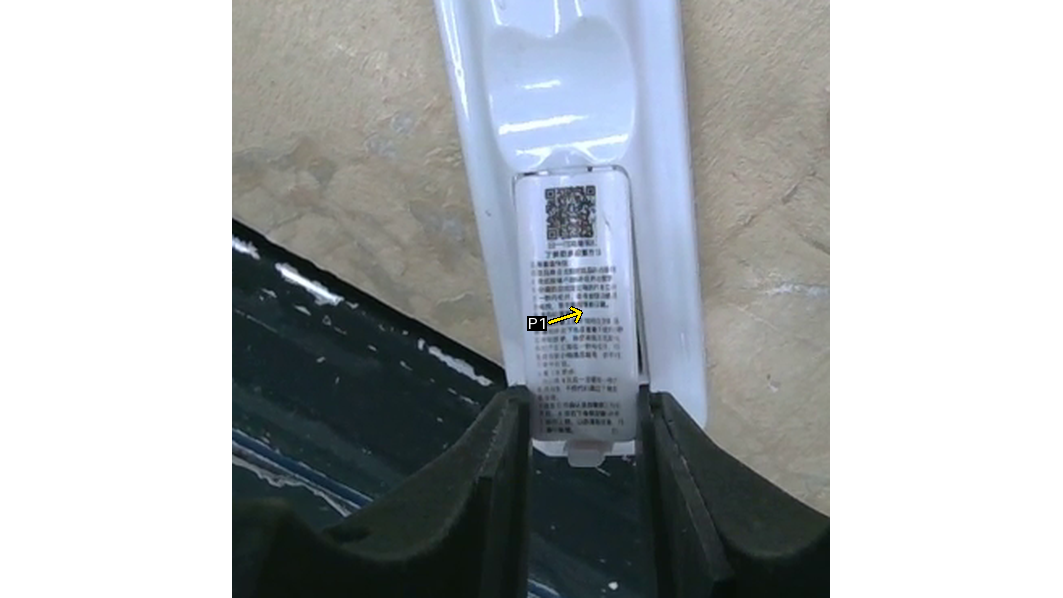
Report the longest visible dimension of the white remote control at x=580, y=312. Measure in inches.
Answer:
2.3
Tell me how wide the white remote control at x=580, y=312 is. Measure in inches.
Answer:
0.9
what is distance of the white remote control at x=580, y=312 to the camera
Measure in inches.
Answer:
5.5
